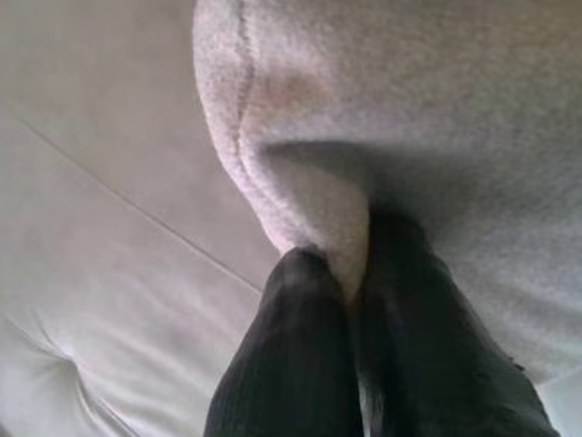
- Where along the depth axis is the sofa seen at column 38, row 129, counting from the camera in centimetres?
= 59.5
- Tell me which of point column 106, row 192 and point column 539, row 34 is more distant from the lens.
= point column 106, row 192
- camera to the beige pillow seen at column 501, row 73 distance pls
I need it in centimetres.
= 6.3
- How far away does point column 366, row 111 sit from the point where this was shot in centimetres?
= 6.7
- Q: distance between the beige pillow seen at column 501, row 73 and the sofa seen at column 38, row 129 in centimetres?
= 60.8
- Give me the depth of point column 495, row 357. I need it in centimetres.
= 6.5
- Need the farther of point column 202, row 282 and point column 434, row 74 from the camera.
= point column 202, row 282
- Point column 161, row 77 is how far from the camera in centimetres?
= 49.6
